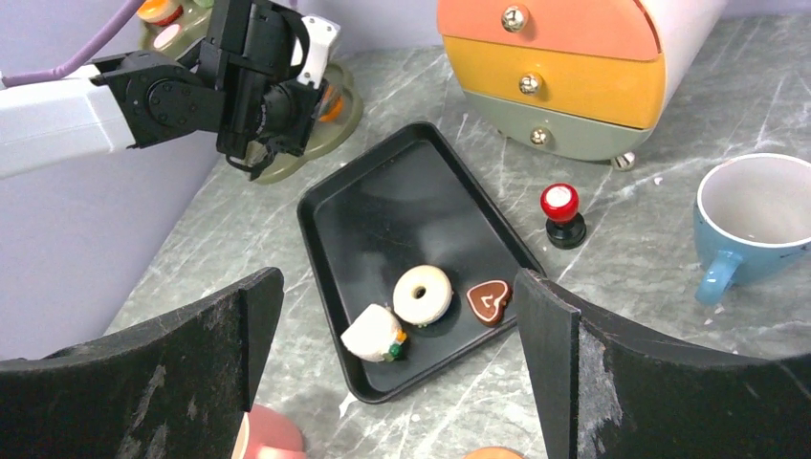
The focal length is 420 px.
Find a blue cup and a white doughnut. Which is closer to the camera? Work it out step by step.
Blue cup: at (753, 198), depth ≈ 34.1 cm
White doughnut: at (424, 292), depth ≈ 47.8 cm
Compare the depths: 34.1 < 47.8
Answer: blue cup
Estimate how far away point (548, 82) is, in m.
0.397
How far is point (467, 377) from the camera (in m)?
0.422
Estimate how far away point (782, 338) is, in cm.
33.6
